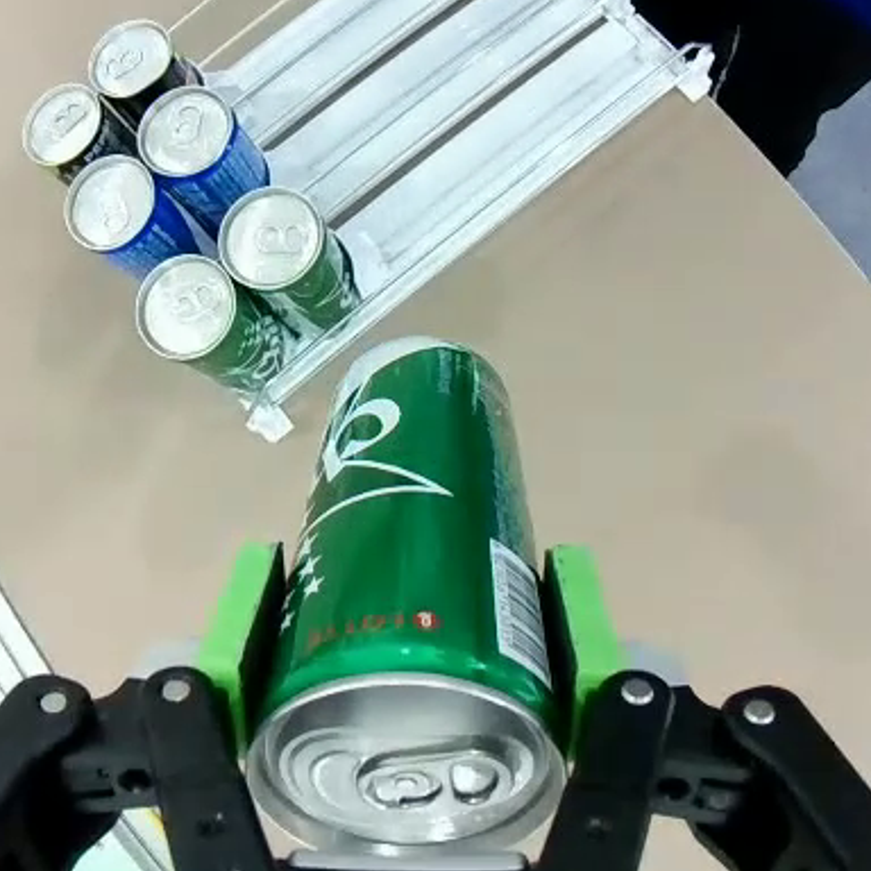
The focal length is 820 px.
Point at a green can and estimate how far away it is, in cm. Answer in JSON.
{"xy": [407, 722], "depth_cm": 10.3}
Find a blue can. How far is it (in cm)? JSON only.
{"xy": [196, 144], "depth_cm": 39.8}
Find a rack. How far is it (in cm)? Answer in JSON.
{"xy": [441, 69], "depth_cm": 53.3}
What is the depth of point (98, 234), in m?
0.397
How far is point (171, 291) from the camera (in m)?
0.386
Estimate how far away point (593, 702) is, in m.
0.104
